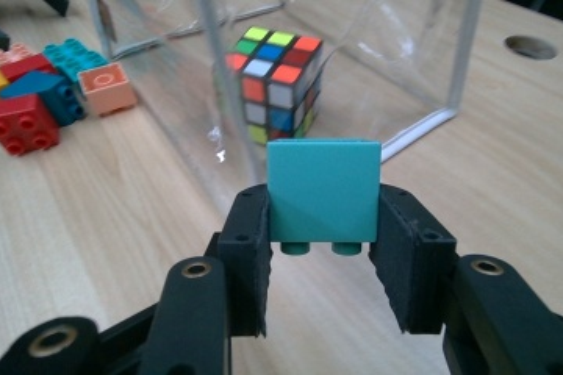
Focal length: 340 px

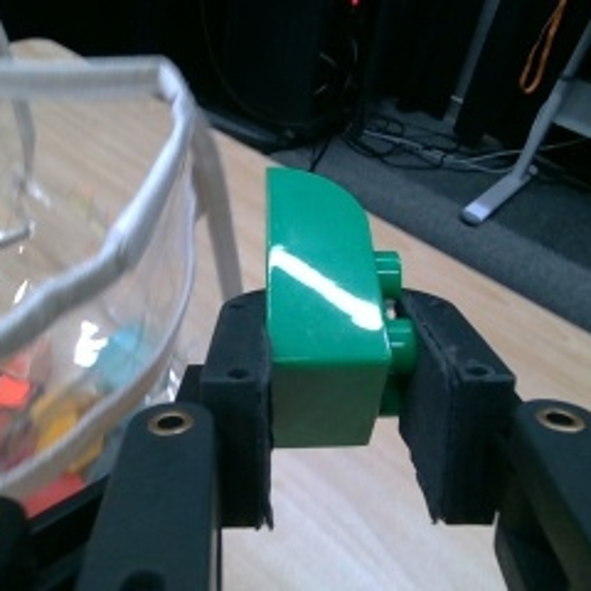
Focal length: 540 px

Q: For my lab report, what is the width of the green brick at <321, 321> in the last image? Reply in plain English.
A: Probably around 1.9cm.
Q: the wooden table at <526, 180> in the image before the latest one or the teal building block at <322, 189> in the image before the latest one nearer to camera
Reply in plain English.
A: It looks like the teal building block is nearer.
